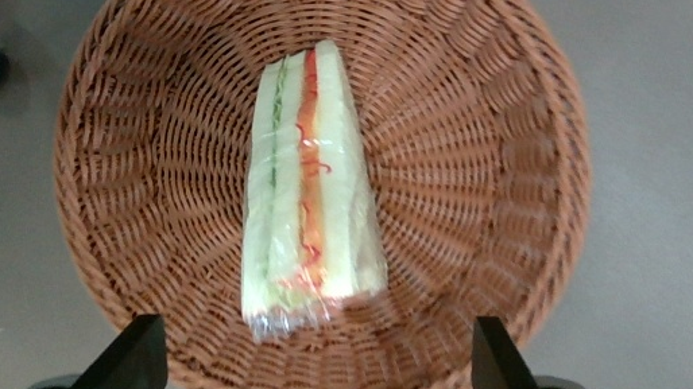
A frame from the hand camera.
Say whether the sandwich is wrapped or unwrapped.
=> The sandwich is wrapped in clear plastic.
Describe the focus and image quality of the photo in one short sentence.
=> The photo is slightly soft and grainy, but the main objects are easy to make out.
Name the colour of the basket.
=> Reddish brown
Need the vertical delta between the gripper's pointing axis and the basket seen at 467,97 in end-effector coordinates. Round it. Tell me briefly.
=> Should be 6 cm up.
